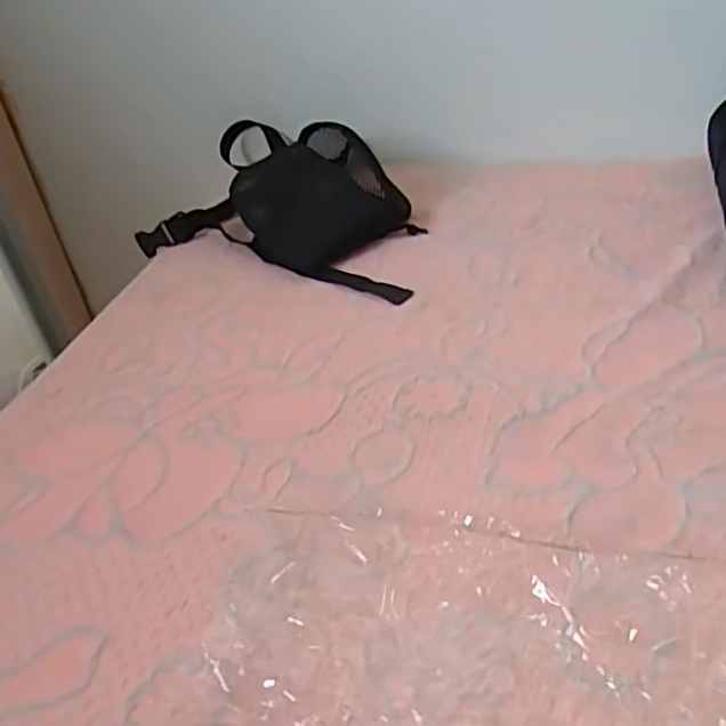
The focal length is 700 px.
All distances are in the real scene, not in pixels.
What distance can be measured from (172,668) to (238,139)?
2.365 feet

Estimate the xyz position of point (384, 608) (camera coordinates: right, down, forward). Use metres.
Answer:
(0.012, 0.135, 0.383)

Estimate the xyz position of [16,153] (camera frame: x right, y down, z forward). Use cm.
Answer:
(-50.6, -30.6, 102.2)

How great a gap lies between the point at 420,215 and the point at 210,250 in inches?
9.05

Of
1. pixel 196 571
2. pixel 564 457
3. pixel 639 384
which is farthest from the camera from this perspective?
pixel 639 384

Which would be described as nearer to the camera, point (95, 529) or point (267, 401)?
point (95, 529)

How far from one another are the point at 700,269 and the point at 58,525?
55.0cm

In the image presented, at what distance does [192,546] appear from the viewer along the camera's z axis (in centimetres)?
43.4

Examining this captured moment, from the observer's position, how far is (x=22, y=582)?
42.3cm

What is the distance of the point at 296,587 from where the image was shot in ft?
1.308

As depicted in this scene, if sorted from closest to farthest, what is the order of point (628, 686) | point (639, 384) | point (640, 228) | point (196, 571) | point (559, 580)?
point (628, 686), point (559, 580), point (196, 571), point (639, 384), point (640, 228)

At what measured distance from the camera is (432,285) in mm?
643

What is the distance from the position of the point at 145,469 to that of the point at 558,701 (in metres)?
0.307

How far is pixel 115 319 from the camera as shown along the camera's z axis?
644 millimetres

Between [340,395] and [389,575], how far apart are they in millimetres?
168

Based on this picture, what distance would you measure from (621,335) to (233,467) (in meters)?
0.317

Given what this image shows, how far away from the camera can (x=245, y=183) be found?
79.5cm

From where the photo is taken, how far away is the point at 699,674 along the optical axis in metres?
0.330

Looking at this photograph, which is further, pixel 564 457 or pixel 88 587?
pixel 564 457

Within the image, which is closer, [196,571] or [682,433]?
[196,571]

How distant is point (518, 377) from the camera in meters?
0.531

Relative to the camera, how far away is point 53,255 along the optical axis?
1.139 m

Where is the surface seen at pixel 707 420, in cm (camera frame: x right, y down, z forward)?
(23.1, 3.9, 47.0)
